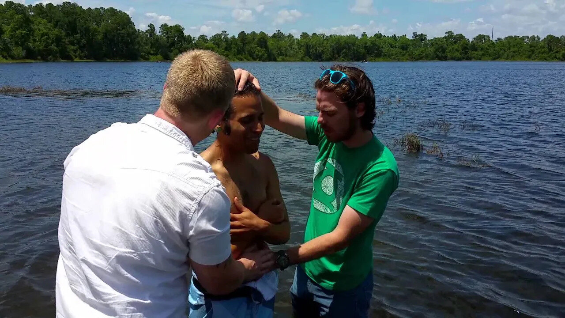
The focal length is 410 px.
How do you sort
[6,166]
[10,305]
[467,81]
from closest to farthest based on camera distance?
[10,305], [6,166], [467,81]

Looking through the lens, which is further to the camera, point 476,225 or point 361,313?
point 476,225

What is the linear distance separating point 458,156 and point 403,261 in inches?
307

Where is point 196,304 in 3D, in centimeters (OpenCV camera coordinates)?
(-57, 97, 275)

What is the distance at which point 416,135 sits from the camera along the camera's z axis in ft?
54.3

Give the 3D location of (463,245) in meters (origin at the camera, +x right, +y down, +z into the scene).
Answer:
(3.41, 1.63, 7.78)

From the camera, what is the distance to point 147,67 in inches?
3113

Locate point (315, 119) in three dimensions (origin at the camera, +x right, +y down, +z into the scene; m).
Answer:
(0.31, -0.37, 3.81)

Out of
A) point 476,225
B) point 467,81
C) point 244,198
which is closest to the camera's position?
point 244,198

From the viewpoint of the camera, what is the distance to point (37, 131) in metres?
17.4

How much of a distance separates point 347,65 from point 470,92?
36.2 metres

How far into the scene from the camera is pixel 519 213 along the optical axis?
916cm

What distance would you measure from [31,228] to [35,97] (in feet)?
80.9

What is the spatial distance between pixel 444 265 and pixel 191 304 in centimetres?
551

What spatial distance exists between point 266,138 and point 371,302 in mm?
11122

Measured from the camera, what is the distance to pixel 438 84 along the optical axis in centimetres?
4350

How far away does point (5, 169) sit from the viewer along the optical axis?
1192cm

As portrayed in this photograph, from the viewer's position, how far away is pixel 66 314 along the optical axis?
6.52ft

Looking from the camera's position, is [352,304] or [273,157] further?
[273,157]

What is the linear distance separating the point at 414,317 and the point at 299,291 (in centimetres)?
290

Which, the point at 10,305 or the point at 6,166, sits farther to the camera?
the point at 6,166

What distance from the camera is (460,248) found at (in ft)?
25.1

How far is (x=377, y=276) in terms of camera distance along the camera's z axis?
6.76 metres
